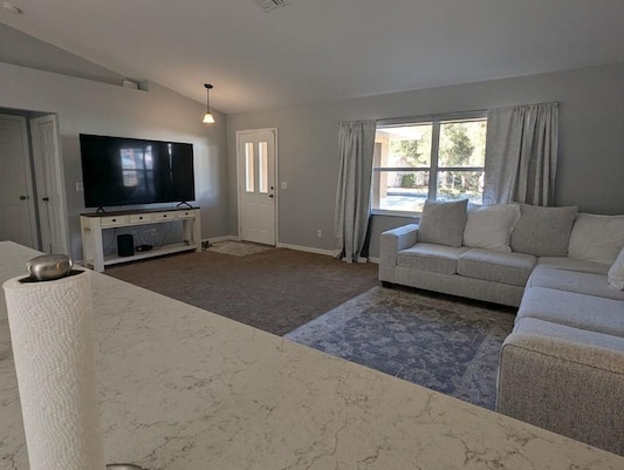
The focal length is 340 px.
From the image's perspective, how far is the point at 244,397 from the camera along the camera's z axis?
652 millimetres

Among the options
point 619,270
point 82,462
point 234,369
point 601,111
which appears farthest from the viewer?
point 601,111

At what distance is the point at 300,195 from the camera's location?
18.2 ft

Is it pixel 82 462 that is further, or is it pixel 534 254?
pixel 534 254

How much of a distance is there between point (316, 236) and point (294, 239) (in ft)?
1.50

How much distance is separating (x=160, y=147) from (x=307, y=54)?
263cm

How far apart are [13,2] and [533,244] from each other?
5.89m

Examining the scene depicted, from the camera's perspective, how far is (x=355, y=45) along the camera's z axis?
3.47 meters

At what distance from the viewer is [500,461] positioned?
508 mm

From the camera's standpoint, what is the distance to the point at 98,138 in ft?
14.4

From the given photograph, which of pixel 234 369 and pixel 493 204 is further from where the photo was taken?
pixel 493 204

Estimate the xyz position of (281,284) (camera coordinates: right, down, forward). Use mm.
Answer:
(-348, 558, 3956)

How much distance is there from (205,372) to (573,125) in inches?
167

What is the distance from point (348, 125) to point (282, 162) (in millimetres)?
1344

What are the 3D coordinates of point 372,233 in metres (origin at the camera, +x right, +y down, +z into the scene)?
(0.88, -0.02, 4.92)

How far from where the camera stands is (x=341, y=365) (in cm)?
77

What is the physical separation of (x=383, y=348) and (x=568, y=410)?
4.80 feet

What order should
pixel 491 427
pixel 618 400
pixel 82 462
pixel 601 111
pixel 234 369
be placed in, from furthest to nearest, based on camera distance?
1. pixel 601 111
2. pixel 618 400
3. pixel 234 369
4. pixel 491 427
5. pixel 82 462

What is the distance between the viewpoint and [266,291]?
372cm

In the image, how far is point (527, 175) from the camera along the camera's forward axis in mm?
3667

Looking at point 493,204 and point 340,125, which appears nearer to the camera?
point 493,204

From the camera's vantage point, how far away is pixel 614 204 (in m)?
3.37

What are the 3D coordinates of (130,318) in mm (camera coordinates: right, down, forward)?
(-515, 234, 988)
